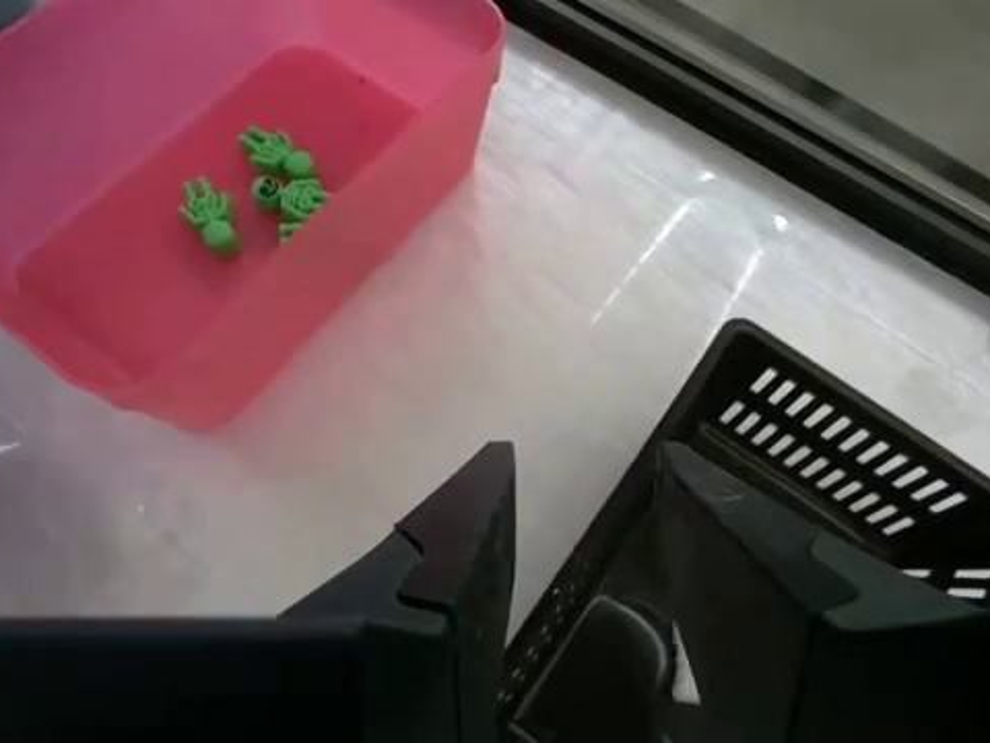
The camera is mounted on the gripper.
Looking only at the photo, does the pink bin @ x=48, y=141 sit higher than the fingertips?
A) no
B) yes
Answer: B)
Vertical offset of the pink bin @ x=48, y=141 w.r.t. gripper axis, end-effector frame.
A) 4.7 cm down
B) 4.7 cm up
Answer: B)
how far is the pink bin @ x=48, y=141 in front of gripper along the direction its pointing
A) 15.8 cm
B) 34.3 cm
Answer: A)
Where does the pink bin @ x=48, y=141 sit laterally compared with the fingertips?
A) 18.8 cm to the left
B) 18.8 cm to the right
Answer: A)
